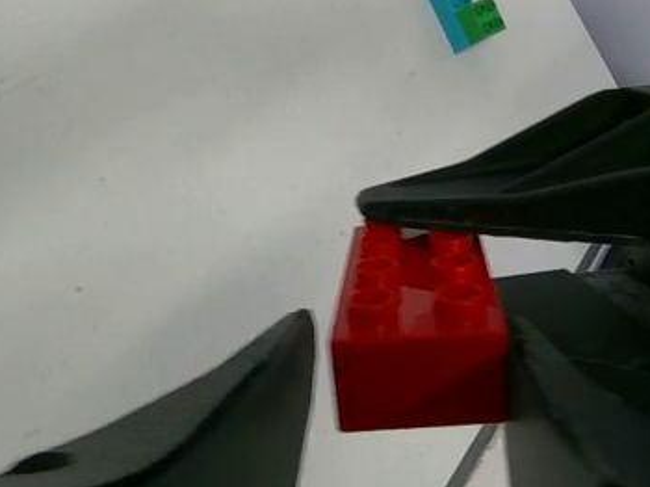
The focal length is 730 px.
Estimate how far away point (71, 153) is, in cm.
40.4
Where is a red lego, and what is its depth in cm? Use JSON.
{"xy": [420, 333], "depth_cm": 12.9}
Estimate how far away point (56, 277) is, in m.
0.386
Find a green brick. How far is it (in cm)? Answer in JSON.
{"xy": [481, 21], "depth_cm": 62.6}
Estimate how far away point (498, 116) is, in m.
0.672
